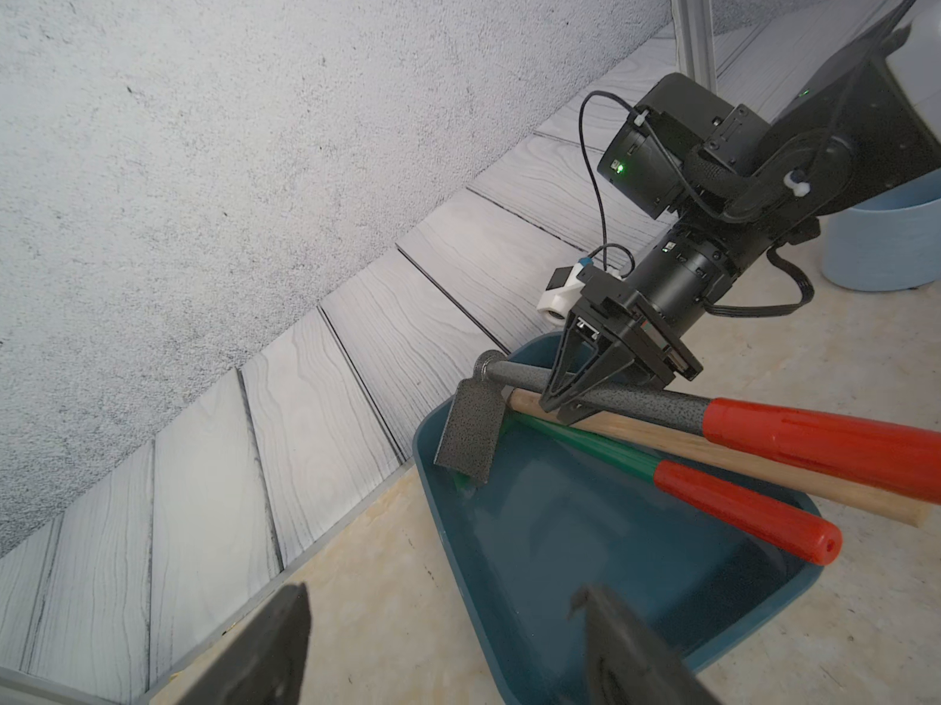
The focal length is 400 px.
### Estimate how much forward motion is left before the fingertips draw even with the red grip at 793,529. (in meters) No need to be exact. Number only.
0.11

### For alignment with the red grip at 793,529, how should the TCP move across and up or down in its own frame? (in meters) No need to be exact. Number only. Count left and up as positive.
-0.21, -0.10

